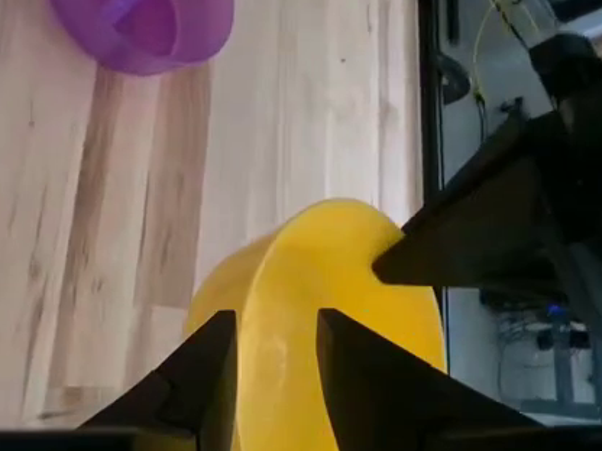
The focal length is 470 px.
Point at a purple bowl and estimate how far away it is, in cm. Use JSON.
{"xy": [151, 29], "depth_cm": 31.3}
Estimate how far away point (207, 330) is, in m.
0.092
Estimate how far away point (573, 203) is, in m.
0.149
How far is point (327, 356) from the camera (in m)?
0.094
